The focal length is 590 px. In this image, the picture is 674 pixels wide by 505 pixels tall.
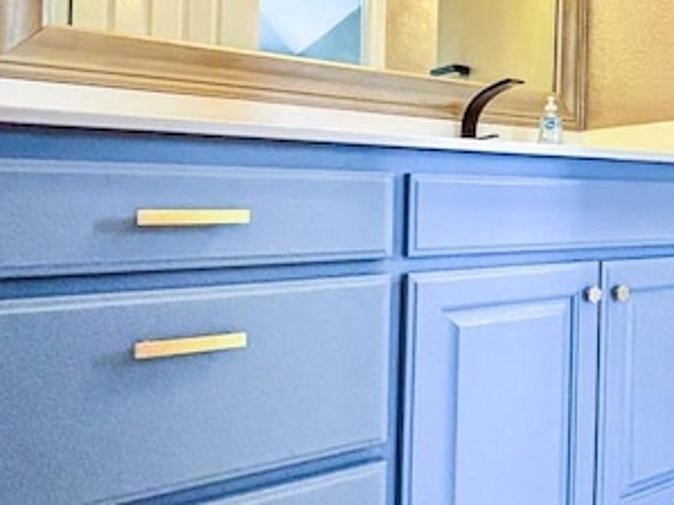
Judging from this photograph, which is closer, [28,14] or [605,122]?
[28,14]

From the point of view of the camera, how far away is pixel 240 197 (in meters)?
0.81

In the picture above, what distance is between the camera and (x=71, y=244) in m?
0.76

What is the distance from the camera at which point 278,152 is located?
0.82m

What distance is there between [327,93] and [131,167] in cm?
69

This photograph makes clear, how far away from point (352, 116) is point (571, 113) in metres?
0.66

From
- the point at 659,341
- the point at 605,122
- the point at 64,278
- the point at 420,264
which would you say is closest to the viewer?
the point at 64,278

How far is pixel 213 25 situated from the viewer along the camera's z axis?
51.3 inches

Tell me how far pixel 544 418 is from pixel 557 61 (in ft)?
3.39

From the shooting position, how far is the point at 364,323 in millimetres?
884

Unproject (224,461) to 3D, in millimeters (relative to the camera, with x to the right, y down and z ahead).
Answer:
(-127, 259, 847)

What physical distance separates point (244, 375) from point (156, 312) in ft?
0.45

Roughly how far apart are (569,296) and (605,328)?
11cm

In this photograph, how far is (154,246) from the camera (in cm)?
79

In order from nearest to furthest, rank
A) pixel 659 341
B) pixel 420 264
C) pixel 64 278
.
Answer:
pixel 64 278, pixel 420 264, pixel 659 341

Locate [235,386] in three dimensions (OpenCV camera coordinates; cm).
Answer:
(-12, 17, 84)

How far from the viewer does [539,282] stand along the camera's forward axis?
3.21 feet

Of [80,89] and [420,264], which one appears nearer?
[420,264]

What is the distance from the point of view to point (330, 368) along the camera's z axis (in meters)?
0.87

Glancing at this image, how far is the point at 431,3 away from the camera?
1.43 m

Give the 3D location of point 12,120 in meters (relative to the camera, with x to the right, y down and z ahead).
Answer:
(-0.33, -0.15, 0.71)

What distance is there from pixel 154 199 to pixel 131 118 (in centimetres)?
10

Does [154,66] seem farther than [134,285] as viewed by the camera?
Yes
